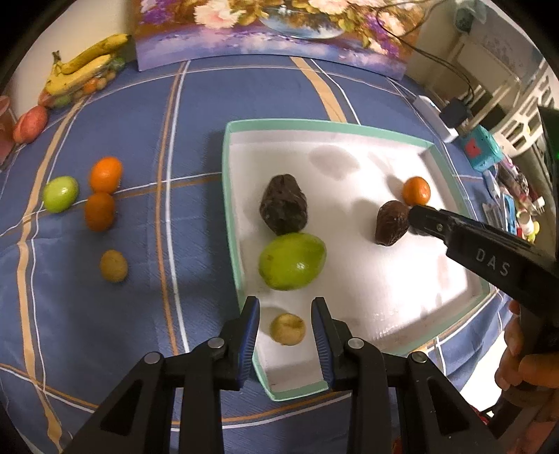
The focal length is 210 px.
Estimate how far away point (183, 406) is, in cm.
4.5
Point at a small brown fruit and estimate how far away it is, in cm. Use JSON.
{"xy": [114, 266], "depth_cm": 12.6}
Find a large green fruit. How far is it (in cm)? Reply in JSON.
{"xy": [292, 261], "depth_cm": 13.4}
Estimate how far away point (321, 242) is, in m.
0.15
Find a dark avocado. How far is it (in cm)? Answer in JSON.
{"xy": [284, 204], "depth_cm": 14.9}
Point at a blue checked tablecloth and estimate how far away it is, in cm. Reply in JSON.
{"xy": [147, 126], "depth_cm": 18.7}
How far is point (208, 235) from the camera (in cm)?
16.6
